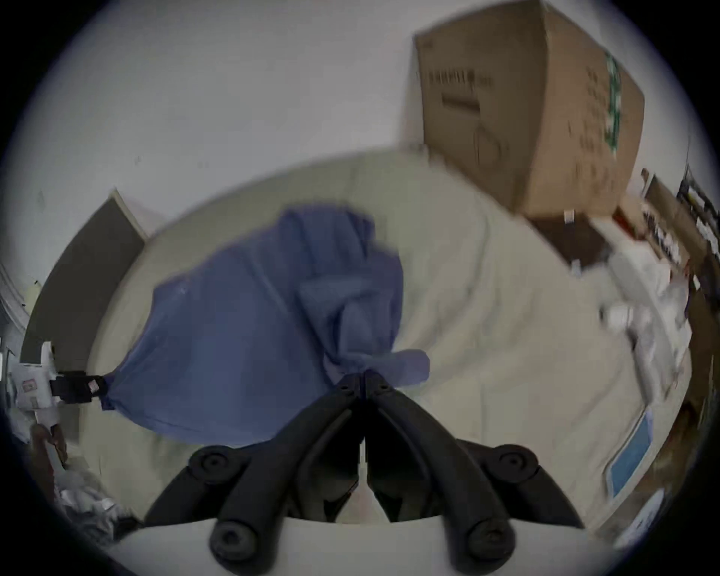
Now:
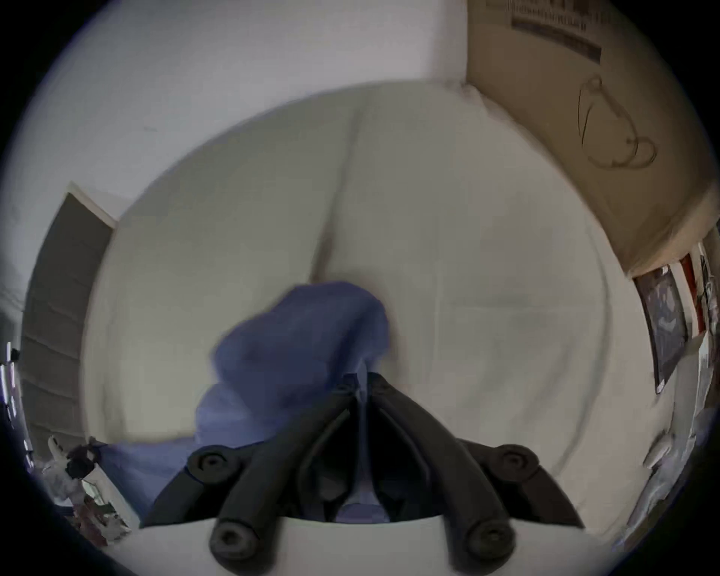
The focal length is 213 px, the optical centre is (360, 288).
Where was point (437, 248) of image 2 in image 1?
[386, 202]
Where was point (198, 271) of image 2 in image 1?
[268, 224]
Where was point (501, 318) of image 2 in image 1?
[414, 218]
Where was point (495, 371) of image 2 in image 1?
[413, 232]
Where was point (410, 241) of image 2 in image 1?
[375, 202]
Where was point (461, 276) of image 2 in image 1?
[396, 209]
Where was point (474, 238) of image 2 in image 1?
[402, 198]
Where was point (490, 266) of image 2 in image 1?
[409, 205]
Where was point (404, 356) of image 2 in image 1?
[373, 230]
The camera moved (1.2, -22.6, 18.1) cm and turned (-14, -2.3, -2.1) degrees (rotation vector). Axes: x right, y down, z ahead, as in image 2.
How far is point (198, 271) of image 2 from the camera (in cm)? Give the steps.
Same point in image 1: (268, 224)
Lens distortion: too large to triangulate
Depth by eye ≈ 20.4 cm
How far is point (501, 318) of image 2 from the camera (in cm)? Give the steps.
Same point in image 1: (414, 218)
Lens distortion: too large to triangulate
Depth by eye ≈ 13.5 cm
